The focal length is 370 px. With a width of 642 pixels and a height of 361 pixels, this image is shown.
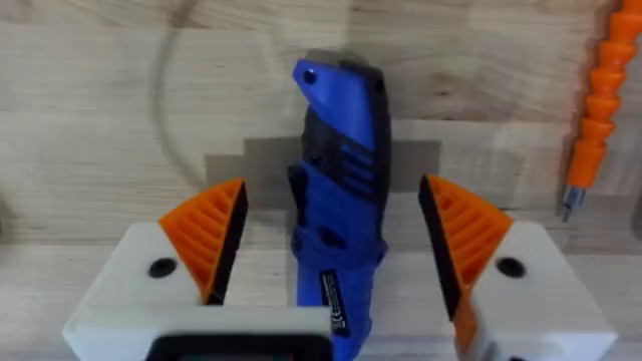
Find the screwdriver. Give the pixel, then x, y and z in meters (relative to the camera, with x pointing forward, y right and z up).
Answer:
(594, 122), at (0.203, 0.149, 0.029)

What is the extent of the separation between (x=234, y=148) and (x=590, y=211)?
0.231 metres

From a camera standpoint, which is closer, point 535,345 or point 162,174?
point 535,345

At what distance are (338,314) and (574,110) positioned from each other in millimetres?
181

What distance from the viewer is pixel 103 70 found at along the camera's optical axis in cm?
19.8

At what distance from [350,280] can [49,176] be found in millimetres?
192

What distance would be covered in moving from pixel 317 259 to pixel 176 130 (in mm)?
110

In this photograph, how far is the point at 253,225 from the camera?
239mm

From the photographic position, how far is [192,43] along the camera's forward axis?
194 mm

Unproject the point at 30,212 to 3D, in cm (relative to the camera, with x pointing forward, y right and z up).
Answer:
(23.3, -18.7, -2.3)

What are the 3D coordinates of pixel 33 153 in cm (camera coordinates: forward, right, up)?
(21.7, -17.3, 1.3)

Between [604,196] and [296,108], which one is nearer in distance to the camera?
[296,108]

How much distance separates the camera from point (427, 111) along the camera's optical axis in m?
0.211

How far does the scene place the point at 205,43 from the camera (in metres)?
0.194

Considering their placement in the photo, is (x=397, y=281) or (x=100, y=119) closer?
(x=100, y=119)

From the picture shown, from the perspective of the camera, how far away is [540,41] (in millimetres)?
196

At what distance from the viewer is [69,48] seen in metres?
0.193

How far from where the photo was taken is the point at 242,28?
7.52 inches
